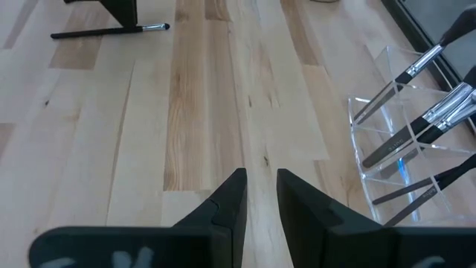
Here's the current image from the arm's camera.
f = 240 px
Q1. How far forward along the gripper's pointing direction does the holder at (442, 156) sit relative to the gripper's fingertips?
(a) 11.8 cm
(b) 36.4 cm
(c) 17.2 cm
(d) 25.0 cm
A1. c

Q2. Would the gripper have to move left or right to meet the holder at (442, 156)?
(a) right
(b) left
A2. a

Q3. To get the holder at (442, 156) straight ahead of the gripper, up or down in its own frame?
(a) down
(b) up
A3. a

